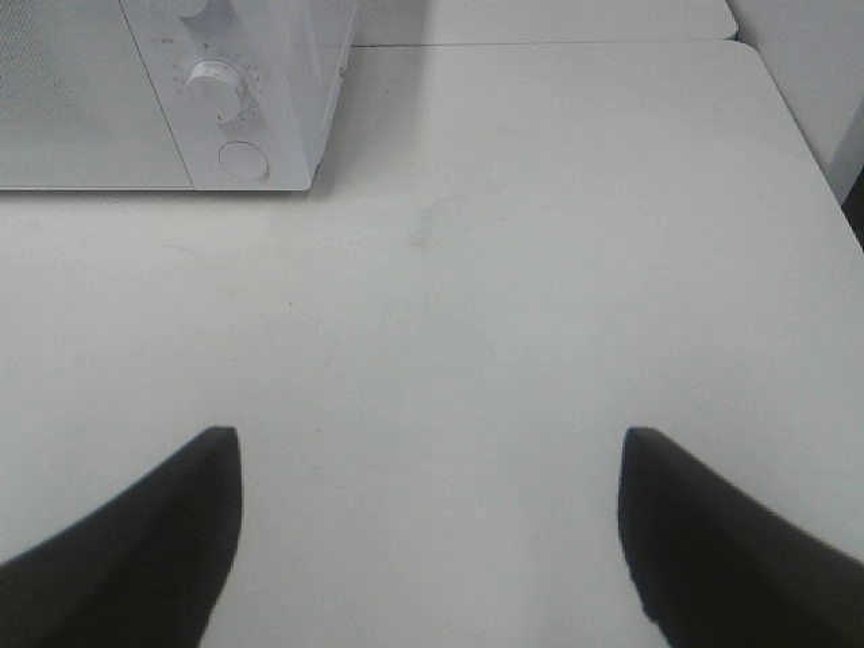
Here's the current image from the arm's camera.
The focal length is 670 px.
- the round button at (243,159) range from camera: 19.9in
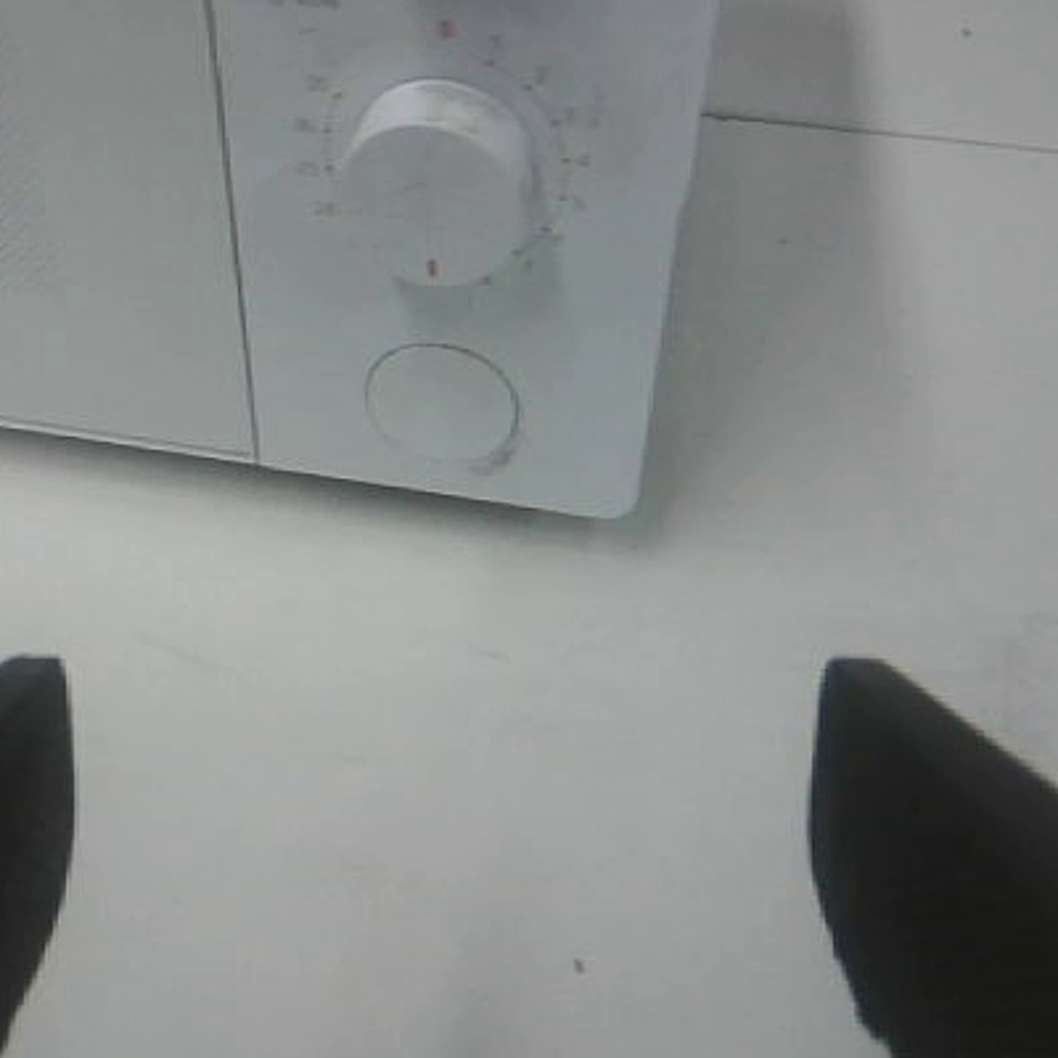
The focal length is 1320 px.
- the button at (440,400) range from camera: 11.9in
